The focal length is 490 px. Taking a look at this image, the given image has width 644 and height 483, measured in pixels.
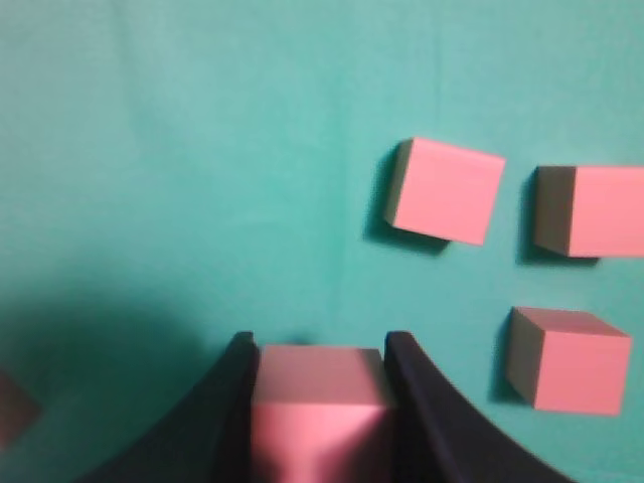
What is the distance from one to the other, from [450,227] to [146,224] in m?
0.116

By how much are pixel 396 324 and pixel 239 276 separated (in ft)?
0.220

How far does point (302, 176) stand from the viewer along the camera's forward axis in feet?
0.630

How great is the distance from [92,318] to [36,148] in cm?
7.0

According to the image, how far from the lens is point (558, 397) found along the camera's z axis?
0.177 m

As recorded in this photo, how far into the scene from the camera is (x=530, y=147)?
0.188 metres

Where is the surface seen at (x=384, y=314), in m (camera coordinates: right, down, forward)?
(0.025, 0.037, 0.202)

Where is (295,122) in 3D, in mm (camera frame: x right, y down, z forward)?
(-11, -38, 188)

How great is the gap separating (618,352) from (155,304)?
6.84 inches

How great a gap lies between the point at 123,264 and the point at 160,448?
5.48 inches

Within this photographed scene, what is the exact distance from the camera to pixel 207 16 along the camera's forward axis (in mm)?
180

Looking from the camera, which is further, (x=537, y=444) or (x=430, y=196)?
(x=537, y=444)

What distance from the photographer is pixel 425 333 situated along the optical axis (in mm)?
203

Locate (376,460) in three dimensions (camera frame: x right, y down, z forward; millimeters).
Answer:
(11, 47, 100)

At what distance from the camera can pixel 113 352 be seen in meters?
0.206

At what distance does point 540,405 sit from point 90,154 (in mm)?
190

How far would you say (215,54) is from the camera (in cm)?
18.3

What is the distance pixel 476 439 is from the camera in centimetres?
7.5

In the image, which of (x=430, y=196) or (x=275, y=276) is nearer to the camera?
(x=430, y=196)

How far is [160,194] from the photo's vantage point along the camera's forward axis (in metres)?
0.193
